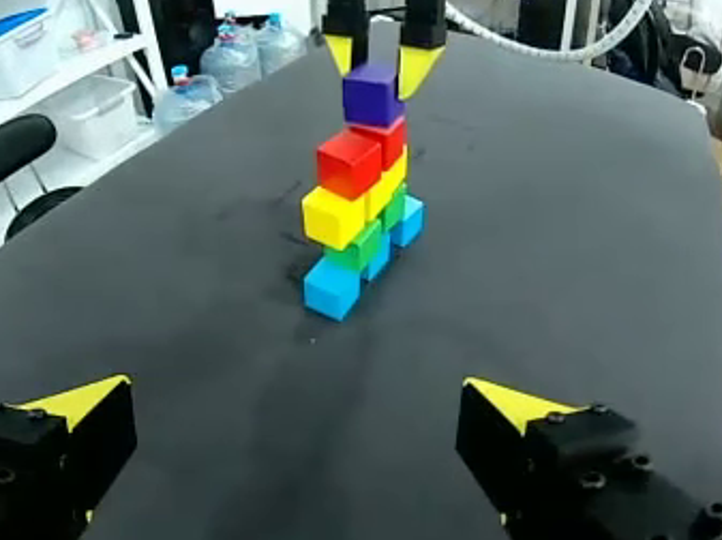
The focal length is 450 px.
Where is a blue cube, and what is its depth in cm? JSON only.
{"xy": [328, 286], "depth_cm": 31.2}
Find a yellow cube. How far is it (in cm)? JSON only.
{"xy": [333, 219], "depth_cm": 28.3}
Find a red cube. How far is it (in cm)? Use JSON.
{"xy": [348, 157], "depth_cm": 27.5}
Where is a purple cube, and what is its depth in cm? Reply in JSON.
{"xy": [371, 101], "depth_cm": 26.2}
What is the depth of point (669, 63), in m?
0.984
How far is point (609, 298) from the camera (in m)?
0.303
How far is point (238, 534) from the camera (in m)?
0.209
